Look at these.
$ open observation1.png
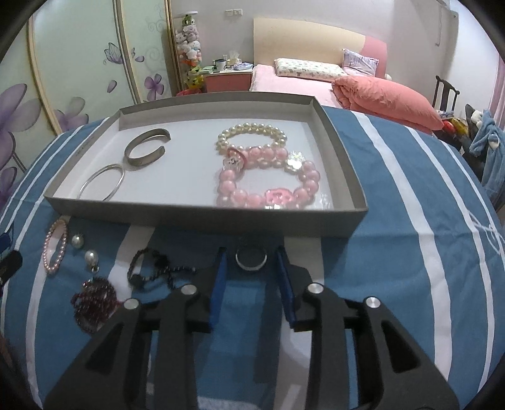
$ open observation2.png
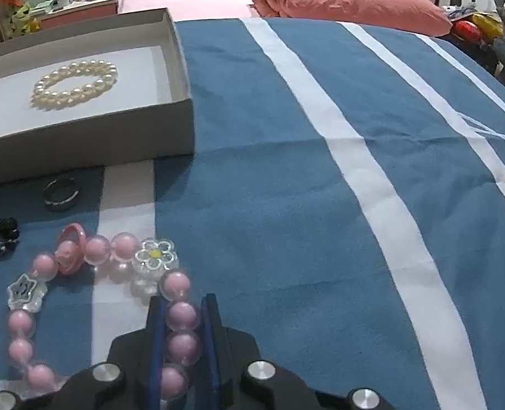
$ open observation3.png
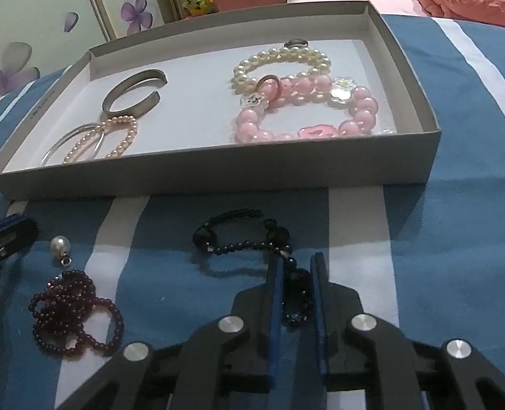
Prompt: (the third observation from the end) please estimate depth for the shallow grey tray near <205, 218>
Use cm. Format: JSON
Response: {"answer_cm": 11.9}

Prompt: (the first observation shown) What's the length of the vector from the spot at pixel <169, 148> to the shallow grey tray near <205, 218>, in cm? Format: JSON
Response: {"answer_cm": 13.6}

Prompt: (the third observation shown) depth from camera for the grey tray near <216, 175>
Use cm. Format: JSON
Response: {"answer_cm": 14.9}

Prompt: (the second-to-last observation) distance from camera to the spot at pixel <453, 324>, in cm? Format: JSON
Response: {"answer_cm": 12.6}

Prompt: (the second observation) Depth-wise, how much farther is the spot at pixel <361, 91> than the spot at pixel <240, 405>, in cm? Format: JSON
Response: {"answer_cm": 19.0}

